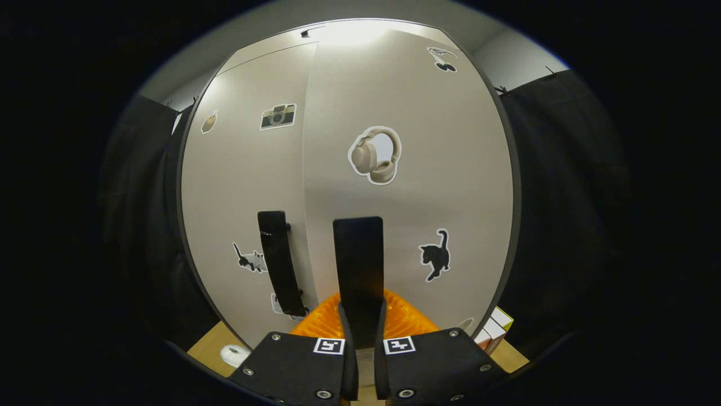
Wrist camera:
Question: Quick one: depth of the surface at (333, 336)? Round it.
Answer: 8 cm.

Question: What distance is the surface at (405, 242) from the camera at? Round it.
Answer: 18 cm.

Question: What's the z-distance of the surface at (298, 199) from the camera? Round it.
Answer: 23 cm.

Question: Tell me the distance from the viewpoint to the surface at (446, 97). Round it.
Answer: 17 cm.

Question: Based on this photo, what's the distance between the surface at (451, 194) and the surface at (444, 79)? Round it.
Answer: 18 cm.

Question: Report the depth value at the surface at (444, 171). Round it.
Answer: 18 cm.

